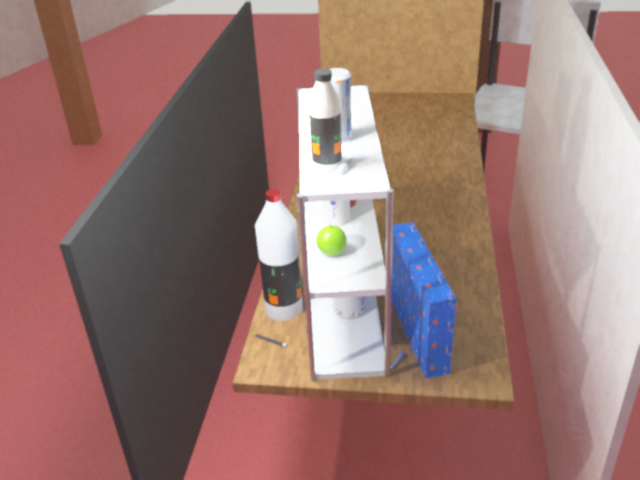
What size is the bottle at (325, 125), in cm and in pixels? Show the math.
Physical size ~ 18.1 cm
Endpoints: (323, 69), (327, 172)
Size in the image = sqrt((327 - 323)**2 + (172 - 69)**2) = 103 px
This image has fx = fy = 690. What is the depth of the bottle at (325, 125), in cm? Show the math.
Distance from the camera = focal length * physical size / size in the image = 690 * 18.1 / 103 = 121.3 cm
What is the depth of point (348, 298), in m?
1.516
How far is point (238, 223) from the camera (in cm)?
248.7
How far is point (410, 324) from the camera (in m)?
1.473
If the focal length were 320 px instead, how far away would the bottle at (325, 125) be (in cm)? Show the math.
Distance from the camera = focal length * physical size / size in the image = 320 * 18.1 / 103 = 56.2 cm
